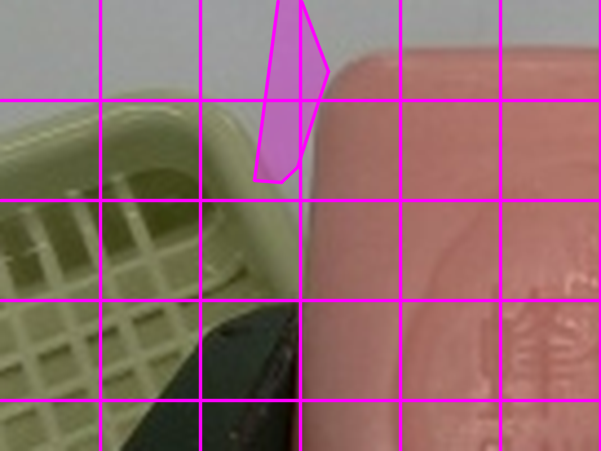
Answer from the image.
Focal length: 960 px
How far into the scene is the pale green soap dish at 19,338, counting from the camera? 183 mm
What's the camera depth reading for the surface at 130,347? 179 mm
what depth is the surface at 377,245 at 80 mm
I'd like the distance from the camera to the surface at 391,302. 78 mm
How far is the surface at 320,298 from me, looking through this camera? 82 mm
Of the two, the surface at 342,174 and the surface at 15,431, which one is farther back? The surface at 15,431
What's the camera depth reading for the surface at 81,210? 193 mm
